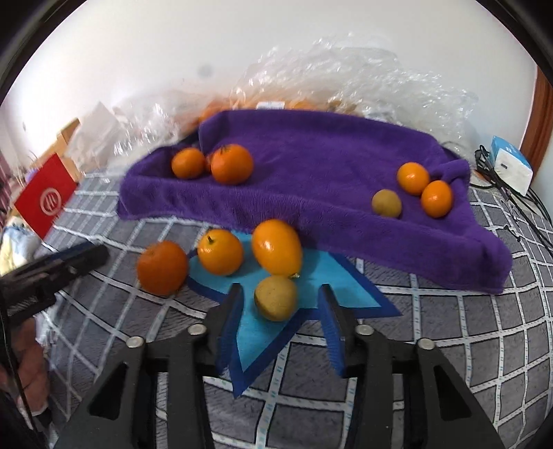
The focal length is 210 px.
[INFO] the yellow-brown round fruit near (275, 298) grip opening (meters): 0.025
[INFO] the blue star-shaped mat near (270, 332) or the purple towel farther away: purple towel
[INFO] the oval orange fruit near (277, 247) z-depth (meters): 0.131
[INFO] the yellow-brown round fruit near (275, 298) depth from viewpoint (meters): 0.114
